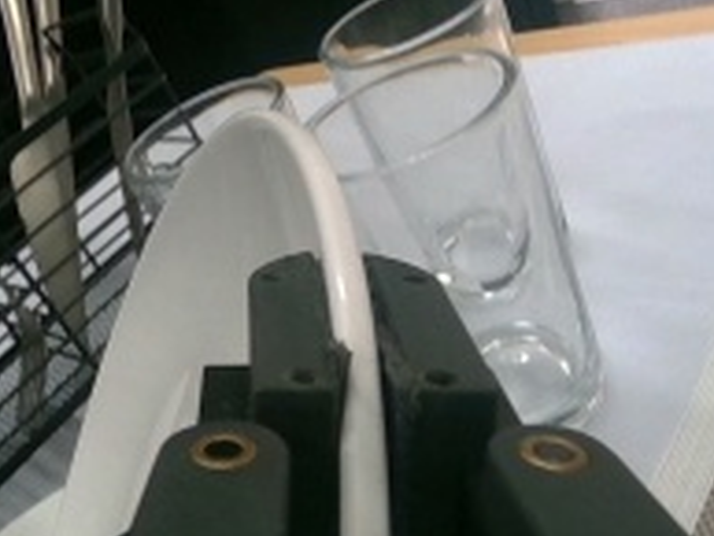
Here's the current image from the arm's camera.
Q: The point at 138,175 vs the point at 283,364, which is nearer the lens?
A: The point at 283,364, I think.
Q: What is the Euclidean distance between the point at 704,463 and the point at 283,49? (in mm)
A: ~1503 mm
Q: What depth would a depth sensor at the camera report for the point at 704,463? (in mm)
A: Its depth is about 225 mm.
